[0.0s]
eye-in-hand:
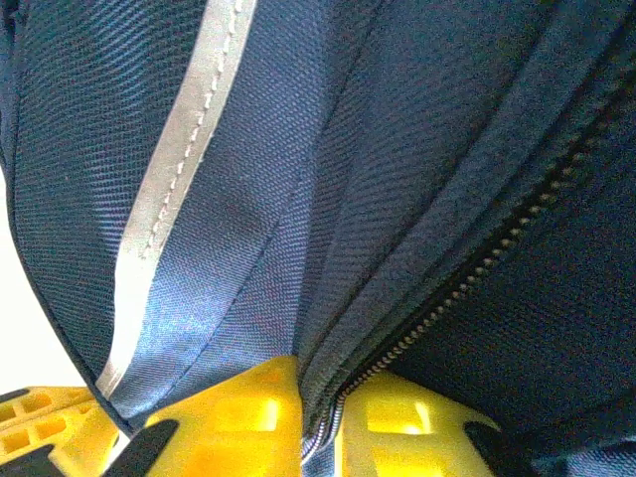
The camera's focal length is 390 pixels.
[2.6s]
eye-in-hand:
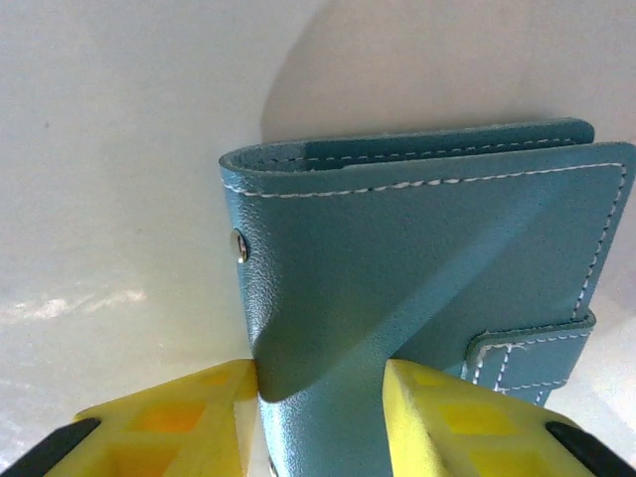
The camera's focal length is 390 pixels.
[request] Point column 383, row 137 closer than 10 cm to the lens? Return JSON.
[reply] {"answer": true}
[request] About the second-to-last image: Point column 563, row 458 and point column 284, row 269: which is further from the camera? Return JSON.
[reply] {"answer": "point column 284, row 269"}
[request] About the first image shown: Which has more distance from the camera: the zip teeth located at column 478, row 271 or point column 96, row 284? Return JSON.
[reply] {"answer": "point column 96, row 284"}
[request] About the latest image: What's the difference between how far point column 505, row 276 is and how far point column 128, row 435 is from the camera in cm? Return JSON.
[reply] {"answer_cm": 2.6}
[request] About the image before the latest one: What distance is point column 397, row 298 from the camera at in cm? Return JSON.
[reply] {"answer_cm": 7.1}
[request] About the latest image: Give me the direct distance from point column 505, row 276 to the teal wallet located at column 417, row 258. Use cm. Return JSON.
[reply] {"answer_cm": 2.2}
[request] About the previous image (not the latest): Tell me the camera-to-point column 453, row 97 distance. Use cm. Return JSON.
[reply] {"answer_cm": 6.2}
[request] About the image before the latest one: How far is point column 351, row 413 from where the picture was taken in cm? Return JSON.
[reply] {"answer_cm": 6.9}
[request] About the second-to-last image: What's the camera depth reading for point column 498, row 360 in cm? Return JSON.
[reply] {"answer_cm": 8.3}
